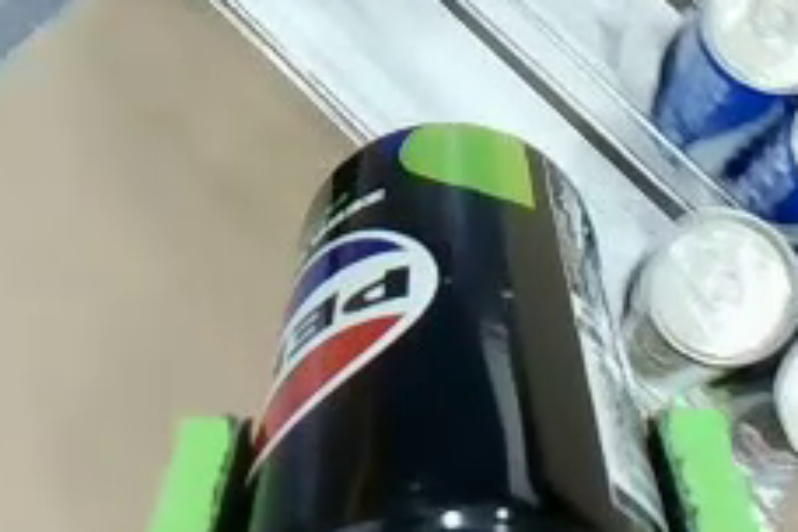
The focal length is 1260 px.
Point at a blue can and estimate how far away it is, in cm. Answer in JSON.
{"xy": [757, 40], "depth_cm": 41.2}
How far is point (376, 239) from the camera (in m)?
0.162
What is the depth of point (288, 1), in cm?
55.9
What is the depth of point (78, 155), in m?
0.544
